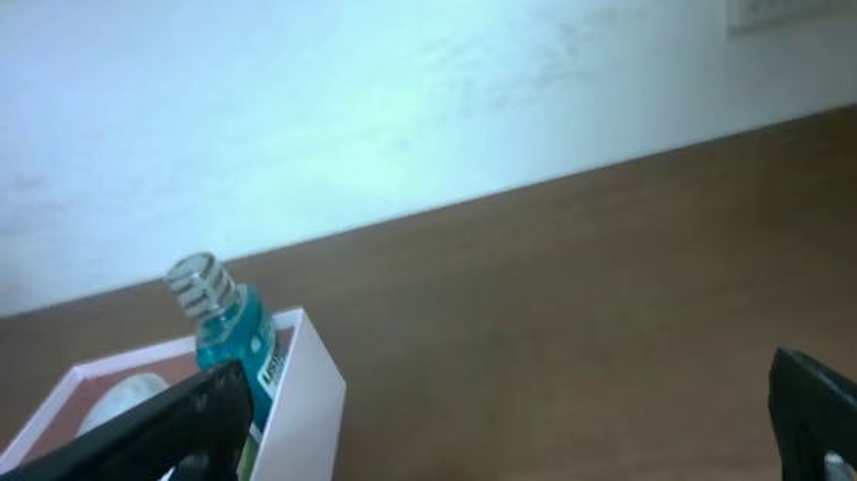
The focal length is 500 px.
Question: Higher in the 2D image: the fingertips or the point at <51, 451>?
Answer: the fingertips

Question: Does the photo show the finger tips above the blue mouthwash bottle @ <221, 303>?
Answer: no

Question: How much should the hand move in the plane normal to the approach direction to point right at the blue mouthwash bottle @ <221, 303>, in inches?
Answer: left 6.8 in; down 4.7 in

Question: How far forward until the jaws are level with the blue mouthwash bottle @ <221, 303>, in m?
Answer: 0.189 m

